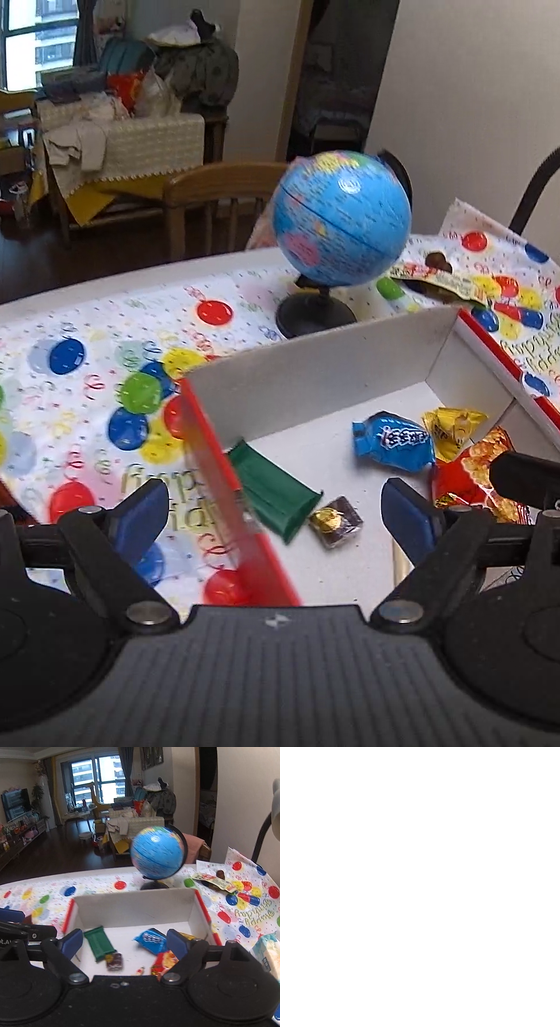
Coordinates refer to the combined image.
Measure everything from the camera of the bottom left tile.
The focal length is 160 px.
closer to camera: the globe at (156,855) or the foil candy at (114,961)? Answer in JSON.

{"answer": "foil candy"}

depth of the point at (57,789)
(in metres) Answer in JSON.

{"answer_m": 3.664}

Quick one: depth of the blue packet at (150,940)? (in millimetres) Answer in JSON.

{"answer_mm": 323}

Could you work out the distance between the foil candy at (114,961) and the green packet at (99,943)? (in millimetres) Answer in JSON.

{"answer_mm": 71}

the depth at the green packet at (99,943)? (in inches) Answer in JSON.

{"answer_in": 13.7}

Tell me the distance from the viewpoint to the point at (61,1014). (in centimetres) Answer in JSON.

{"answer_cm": 3.3}

